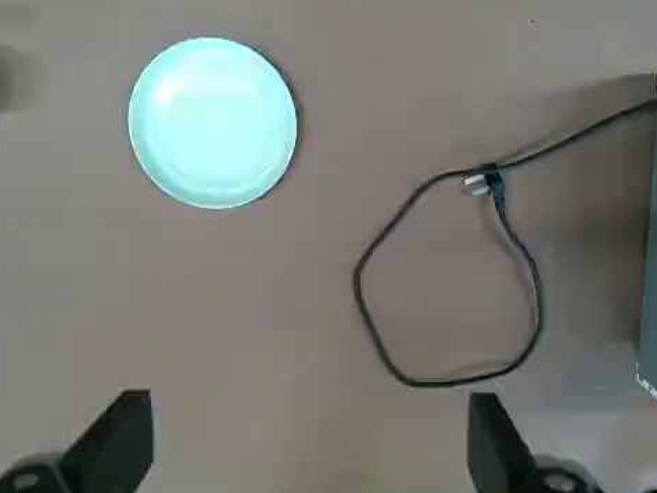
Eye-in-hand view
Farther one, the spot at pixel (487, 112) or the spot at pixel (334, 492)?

the spot at pixel (334, 492)

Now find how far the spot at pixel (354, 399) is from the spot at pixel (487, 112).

around 38.8 cm

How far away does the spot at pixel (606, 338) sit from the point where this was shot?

around 66.1 cm

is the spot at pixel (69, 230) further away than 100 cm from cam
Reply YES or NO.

NO

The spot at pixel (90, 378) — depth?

around 69.6 cm

